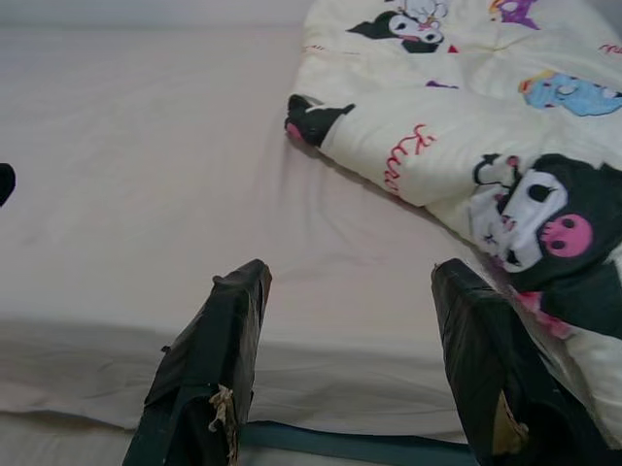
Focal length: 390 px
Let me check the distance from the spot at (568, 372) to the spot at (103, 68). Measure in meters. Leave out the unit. 1.024
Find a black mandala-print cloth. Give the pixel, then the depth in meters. Can't see any black mandala-print cloth.
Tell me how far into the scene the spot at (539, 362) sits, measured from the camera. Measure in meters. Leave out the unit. 0.065
